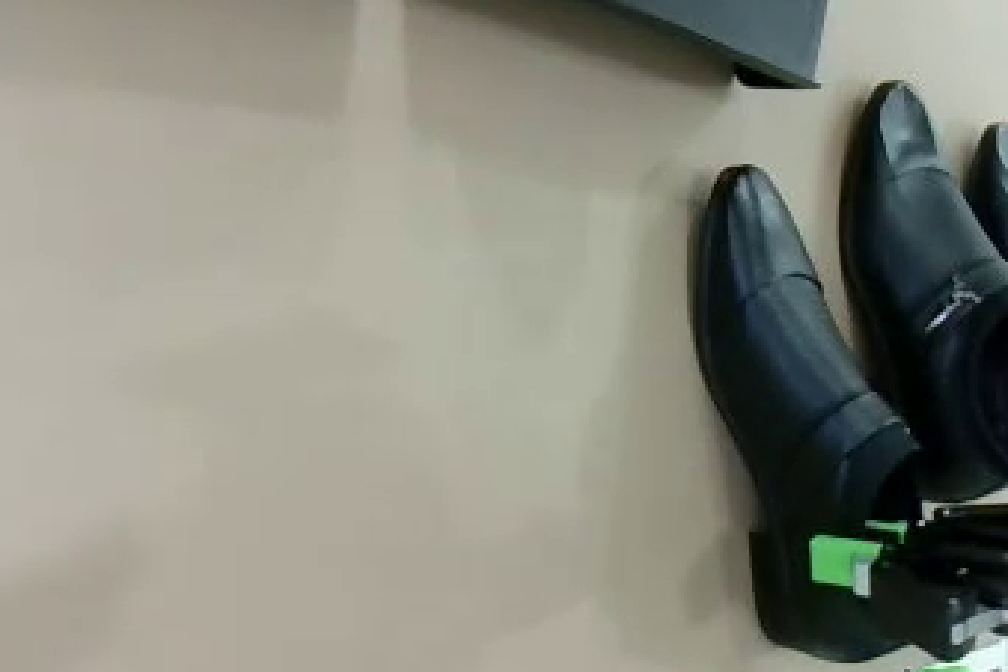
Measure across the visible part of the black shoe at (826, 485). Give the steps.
Physical span ≈ 26.9 cm
Edge pixels: (752, 167), (867, 659)
Apparent span = √((867 - 752)² + (659 - 167)²) = 505 px
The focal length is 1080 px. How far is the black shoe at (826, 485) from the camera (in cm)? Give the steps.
Depth = focal length × physical span / apparent span = 1080 × 26.9 / 505 = 57.5 cm
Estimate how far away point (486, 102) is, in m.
0.493
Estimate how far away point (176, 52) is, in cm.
39.7
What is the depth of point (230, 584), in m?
0.408
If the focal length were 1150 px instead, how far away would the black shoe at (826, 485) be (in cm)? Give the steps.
Depth = focal length × physical span / apparent span = 1150 × 26.9 / 505 = 61.3 cm
